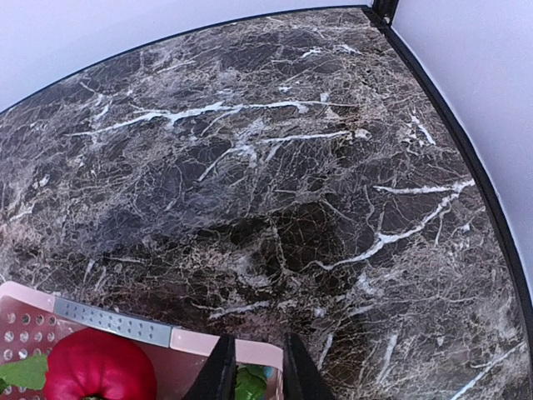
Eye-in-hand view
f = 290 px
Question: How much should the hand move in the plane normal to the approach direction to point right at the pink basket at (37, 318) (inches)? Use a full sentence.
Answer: The gripper should go 6.8 inches to the left and 2.6 inches down.

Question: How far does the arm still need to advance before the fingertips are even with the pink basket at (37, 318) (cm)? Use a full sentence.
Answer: In the pointing direction, the distance still to close between the jaws and the pink basket at (37, 318) is 4.4 centimeters.

